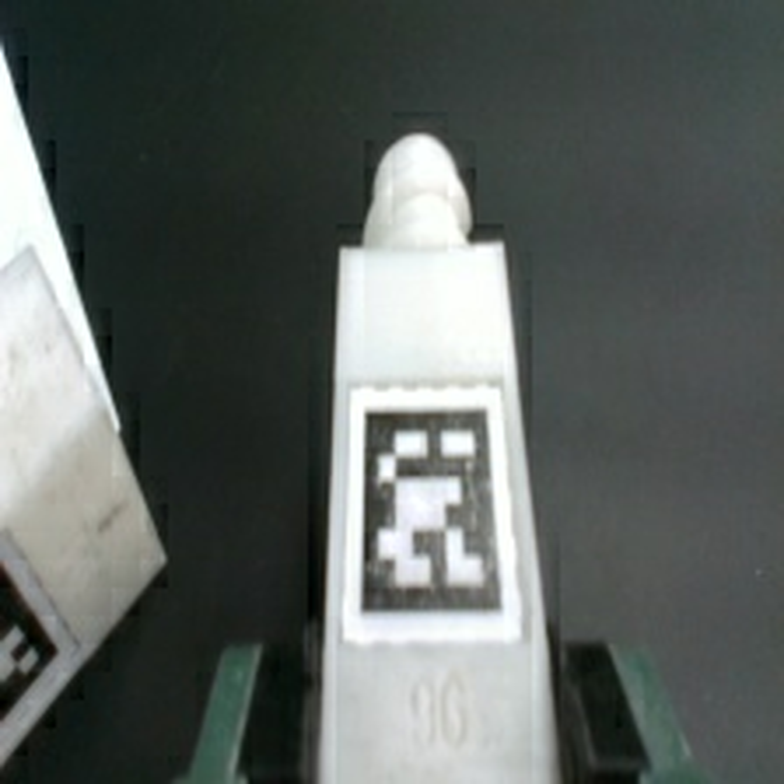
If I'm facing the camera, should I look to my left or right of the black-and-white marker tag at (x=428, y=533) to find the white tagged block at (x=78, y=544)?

right

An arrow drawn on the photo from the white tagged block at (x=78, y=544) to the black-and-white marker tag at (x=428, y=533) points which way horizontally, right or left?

right

